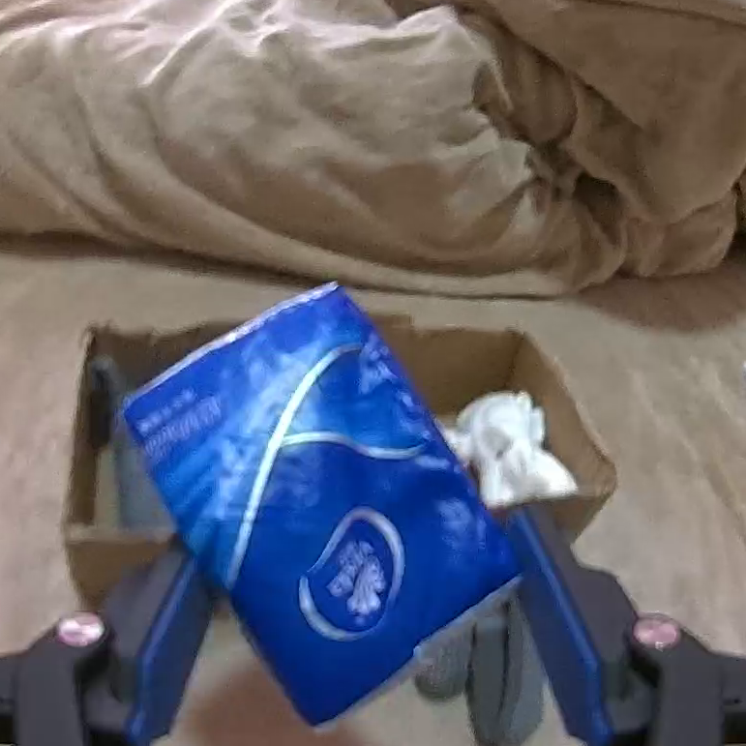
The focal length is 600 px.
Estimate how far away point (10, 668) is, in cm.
7.0
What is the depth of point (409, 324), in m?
0.331
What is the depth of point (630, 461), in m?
0.385
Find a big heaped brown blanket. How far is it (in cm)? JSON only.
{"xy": [273, 103], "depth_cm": 42.1}
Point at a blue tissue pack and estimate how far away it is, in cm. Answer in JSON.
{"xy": [316, 499], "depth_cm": 10.0}
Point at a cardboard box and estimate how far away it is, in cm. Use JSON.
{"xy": [573, 422], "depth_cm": 30.7}
